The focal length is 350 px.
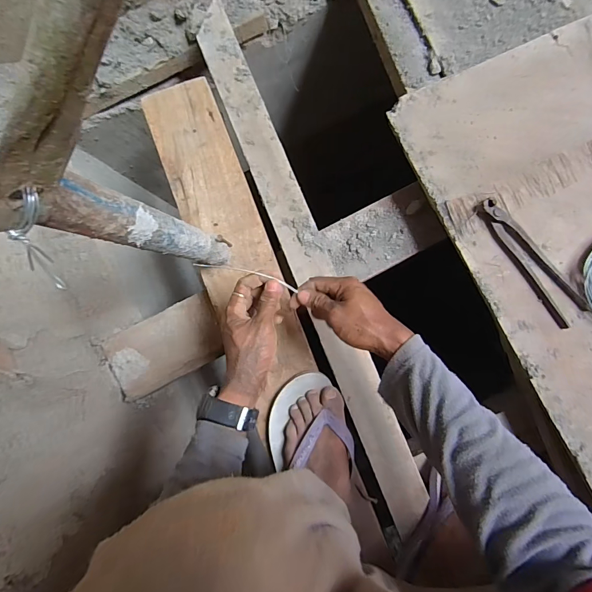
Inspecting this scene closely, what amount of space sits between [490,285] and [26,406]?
0.633 m

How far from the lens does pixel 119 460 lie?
0.580 meters

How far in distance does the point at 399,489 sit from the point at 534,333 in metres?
0.305

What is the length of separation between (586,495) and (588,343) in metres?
0.213

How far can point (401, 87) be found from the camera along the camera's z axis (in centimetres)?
58.6

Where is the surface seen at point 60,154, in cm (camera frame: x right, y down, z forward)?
(-11.3, -7.0, 17.5)

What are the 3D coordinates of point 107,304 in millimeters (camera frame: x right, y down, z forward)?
(-313, 11, 620)

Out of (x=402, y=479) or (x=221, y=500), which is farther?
(x=402, y=479)

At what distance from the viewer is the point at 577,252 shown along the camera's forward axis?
0.504m

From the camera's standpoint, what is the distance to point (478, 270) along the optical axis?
517mm

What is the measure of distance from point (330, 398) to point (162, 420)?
0.317 m

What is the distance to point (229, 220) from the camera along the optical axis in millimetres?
556

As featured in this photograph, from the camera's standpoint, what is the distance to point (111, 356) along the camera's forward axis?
0.608 meters

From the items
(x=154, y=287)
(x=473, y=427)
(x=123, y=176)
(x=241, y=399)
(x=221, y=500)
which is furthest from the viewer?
(x=123, y=176)

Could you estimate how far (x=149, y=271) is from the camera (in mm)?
784

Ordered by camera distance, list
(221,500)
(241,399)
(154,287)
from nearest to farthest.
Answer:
(221,500) → (241,399) → (154,287)

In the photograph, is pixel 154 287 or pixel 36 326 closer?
pixel 36 326

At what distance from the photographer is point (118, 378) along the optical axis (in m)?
0.602

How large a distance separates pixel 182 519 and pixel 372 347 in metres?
0.260

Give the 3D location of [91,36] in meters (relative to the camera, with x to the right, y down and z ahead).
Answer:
(-0.068, -0.087, 0.117)

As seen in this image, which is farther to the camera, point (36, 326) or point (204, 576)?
point (36, 326)

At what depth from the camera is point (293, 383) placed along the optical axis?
1.759ft

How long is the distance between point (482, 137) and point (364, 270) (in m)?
0.281
